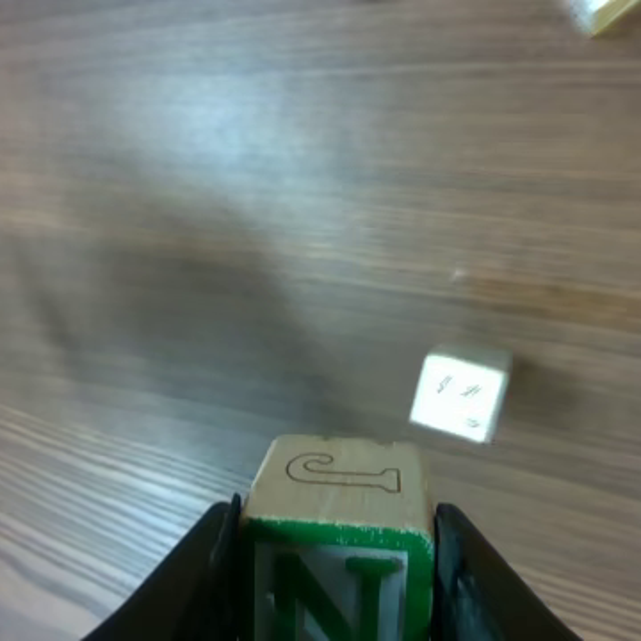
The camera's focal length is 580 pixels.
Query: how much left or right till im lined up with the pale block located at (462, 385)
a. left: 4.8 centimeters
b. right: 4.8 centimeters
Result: b. right: 4.8 centimeters
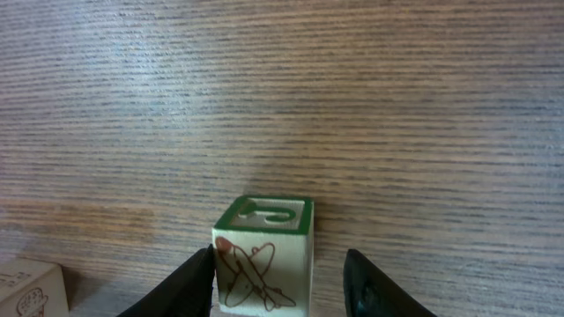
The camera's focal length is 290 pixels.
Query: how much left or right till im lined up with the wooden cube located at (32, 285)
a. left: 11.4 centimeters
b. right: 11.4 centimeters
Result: a. left: 11.4 centimeters
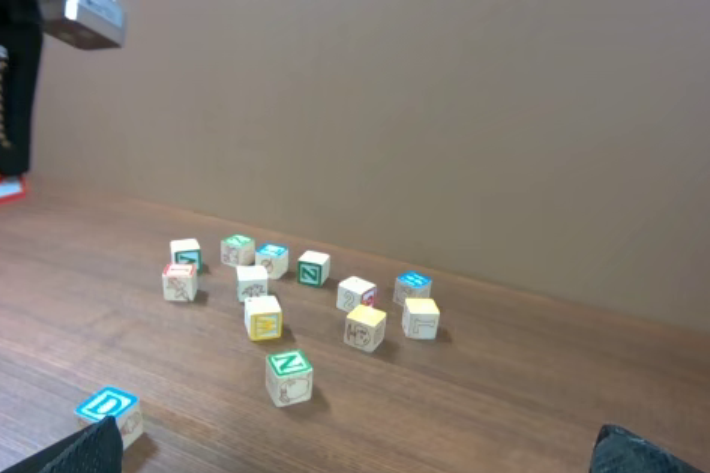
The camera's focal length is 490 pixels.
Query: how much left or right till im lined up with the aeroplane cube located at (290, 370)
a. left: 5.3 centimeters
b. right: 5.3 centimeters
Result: a. left: 5.3 centimeters
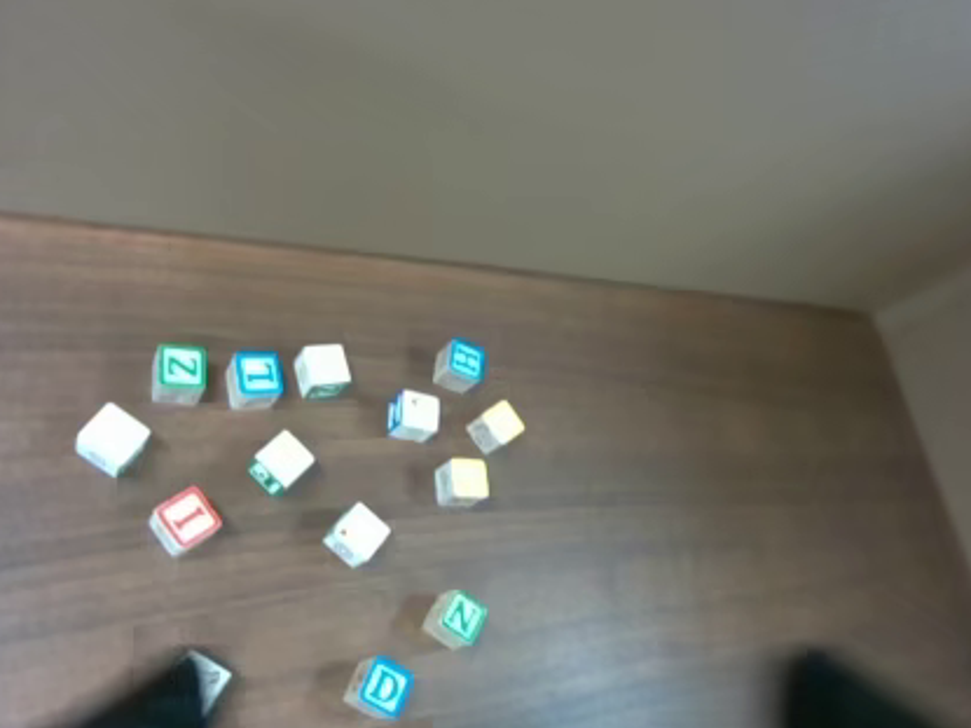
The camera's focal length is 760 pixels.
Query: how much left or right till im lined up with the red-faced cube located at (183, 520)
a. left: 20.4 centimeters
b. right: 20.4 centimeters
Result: a. left: 20.4 centimeters
